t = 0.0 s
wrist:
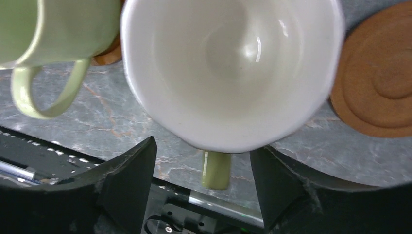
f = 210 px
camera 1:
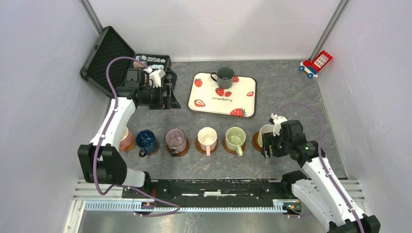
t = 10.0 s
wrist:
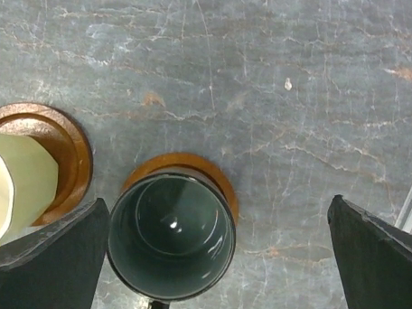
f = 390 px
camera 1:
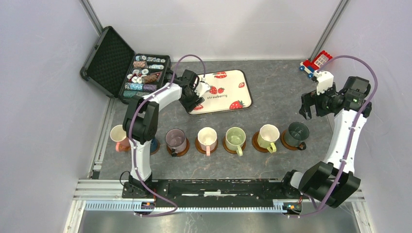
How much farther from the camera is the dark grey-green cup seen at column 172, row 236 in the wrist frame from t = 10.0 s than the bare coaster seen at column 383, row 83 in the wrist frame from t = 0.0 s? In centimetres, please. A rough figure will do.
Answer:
18
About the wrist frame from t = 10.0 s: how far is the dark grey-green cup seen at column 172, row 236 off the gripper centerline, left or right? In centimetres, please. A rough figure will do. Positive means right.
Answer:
-4
